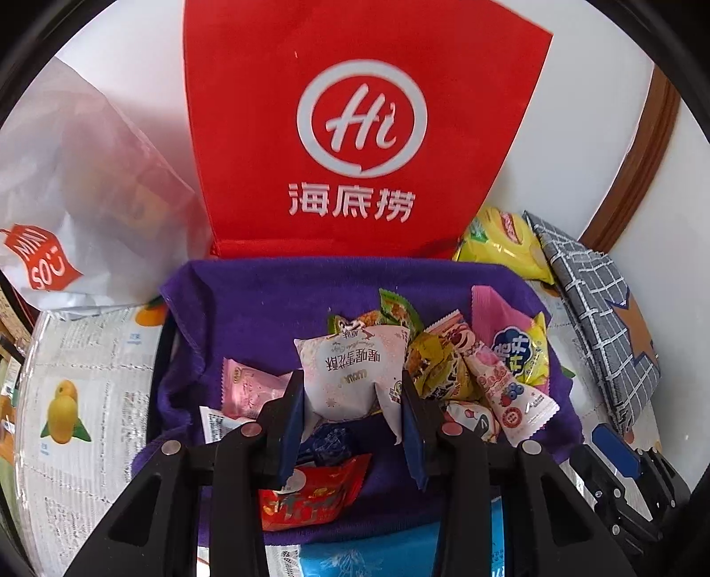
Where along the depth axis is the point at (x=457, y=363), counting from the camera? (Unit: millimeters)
153
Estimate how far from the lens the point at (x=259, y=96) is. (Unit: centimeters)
11.9
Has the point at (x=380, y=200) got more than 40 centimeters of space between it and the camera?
no
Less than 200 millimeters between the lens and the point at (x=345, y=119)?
yes
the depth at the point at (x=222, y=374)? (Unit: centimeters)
18.8
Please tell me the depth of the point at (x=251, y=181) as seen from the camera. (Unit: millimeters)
168
